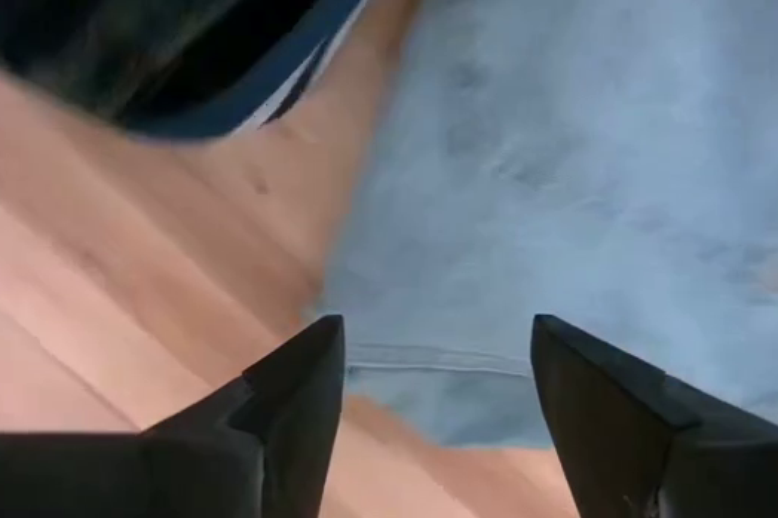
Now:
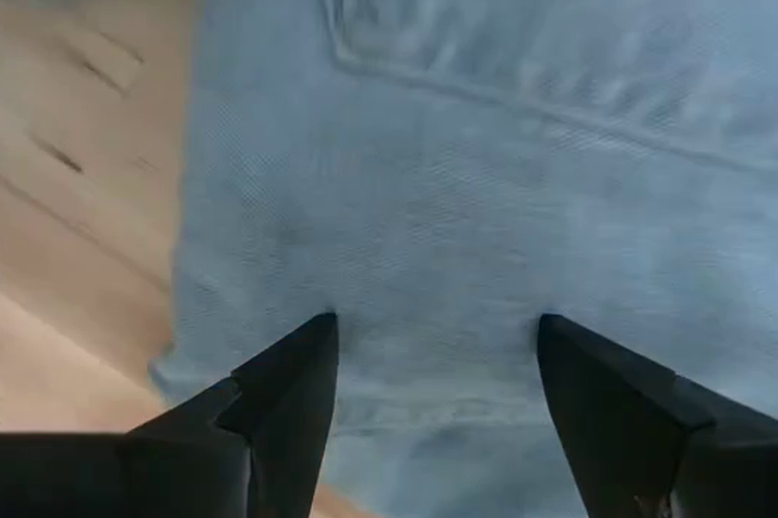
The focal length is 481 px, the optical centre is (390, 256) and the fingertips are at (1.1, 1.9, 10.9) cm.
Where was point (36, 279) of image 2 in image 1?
[217, 253]
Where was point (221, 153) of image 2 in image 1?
[380, 198]
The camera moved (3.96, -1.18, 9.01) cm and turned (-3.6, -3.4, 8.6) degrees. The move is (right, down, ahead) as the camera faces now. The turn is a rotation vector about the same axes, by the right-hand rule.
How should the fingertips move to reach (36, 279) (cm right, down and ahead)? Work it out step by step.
Match in image 1: (217, 253)
Lens distortion: small
Without the rotation = (217, 253) rotated by (3.6, 3.4, -8.6) degrees = (248, 247)
Disparity in x = 248 - 36 = 212 px
Pixels from centre = 248 - 390 = -142 px
Depth = (focal length * move right - pixels from centre * move ahead) / disparity = (481 * 3.96 - (-142) * 9.01) / 212 = (1904.76 - (-1279.42)) / 212 = 3184.18 / 212 = 15.0 cm
Right of the camera: about -11.2 cm
Down from the camera: about 0.7 cm
Offset = (right, down, depth) - fingertips = (-11.2, 0.7, 15.0) - (1.1, 1.9, 10.9) = (-12.3, -1.2, 4.1) cm
Would the fingertips close on that exact spot? no
